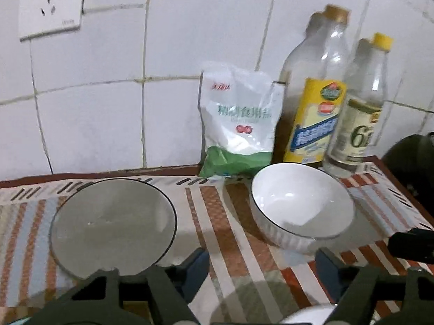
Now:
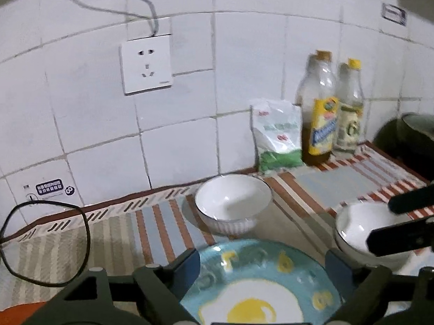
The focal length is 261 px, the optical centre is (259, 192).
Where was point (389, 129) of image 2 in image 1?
[406, 147]
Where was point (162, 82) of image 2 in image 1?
[66, 21]
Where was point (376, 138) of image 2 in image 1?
[387, 156]
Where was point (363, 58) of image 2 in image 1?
[396, 39]
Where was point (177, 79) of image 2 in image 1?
[89, 19]
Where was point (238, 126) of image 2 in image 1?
[178, 101]
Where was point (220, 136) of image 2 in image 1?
[147, 112]
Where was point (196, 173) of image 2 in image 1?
[111, 162]
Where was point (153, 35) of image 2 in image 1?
out of view
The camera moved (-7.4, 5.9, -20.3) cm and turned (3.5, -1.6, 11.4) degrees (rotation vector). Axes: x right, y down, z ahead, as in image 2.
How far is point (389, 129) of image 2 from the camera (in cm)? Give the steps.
In image 1: (406, 147)
Lens distortion: too large to triangulate
Estimated depth ≈ 73.2 cm
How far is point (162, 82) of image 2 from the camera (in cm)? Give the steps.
In image 1: (66, 21)
Lens distortion: too large to triangulate
Estimated depth ≈ 40.1 cm
